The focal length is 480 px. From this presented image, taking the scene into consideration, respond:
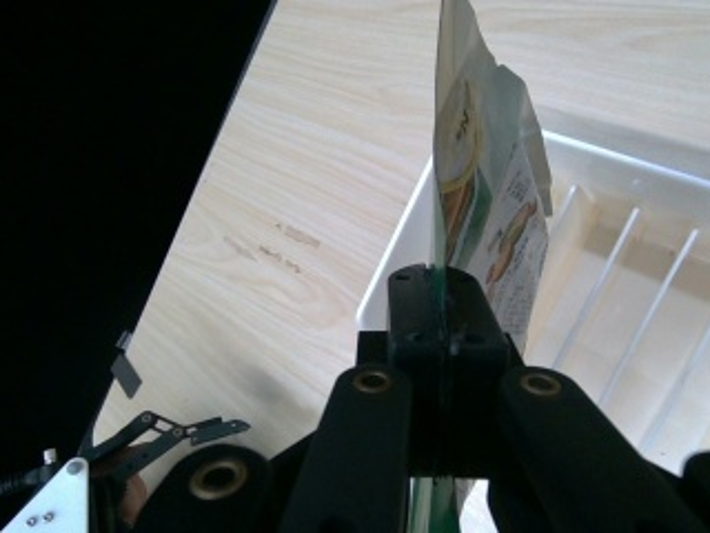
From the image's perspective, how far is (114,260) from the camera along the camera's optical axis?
0.52 meters

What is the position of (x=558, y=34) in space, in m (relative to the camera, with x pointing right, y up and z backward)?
(0.133, 0.152, -0.307)

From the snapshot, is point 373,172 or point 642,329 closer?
point 642,329

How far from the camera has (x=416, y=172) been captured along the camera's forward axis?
34.6 cm

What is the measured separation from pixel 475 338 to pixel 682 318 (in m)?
0.23

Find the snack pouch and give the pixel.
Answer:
[487, 189]

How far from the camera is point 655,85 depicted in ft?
0.89

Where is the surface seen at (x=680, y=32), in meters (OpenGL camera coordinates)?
(0.189, 0.136, -0.269)

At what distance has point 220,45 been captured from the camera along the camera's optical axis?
0.51 m

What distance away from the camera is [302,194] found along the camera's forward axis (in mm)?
398

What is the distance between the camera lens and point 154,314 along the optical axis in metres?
0.47

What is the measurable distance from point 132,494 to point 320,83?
338mm

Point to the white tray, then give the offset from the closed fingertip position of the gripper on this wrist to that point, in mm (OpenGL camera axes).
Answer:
[686, 200], offset (124, 34, -82)

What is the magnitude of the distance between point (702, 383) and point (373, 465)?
25.6 cm

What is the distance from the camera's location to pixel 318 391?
0.36m

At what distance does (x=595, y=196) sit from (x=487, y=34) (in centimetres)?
15.9

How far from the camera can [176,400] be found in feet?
1.44

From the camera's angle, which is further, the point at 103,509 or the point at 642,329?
the point at 103,509
